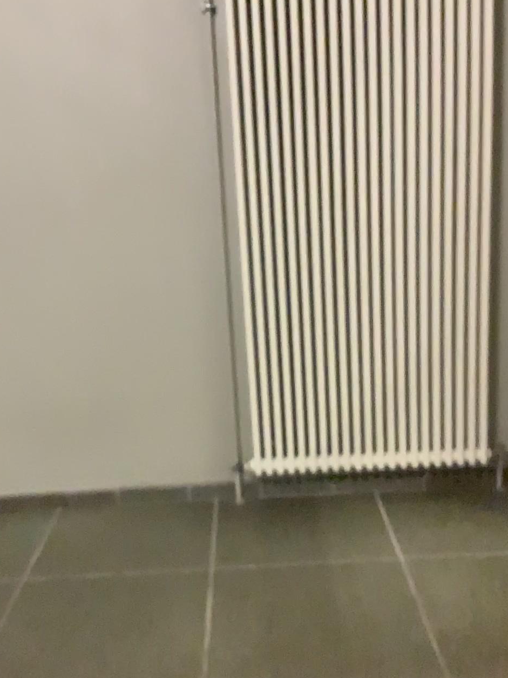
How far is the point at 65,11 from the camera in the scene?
328cm

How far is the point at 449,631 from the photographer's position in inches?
102

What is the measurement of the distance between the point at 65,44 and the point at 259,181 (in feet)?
2.91

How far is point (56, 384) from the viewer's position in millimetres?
3594

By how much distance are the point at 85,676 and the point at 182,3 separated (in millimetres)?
2369

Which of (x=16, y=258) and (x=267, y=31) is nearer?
(x=267, y=31)

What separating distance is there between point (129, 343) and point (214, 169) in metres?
0.78

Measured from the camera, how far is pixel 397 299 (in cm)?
342

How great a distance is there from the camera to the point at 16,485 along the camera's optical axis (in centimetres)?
368

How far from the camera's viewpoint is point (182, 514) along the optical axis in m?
3.56

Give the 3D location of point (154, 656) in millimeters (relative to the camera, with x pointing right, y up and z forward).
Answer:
(-296, -937, 2533)

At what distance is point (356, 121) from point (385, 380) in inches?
39.5

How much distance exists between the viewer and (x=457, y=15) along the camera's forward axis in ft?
10.5

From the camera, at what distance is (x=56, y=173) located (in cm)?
341

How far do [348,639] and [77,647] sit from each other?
821 mm

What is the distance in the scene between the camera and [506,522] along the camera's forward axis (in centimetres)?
333

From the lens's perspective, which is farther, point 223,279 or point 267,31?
point 223,279

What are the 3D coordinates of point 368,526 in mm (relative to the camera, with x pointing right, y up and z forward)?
(443, -723, 3347)

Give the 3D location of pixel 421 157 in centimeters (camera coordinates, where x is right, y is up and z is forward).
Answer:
(62, 67, 329)

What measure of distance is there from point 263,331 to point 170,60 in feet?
3.56
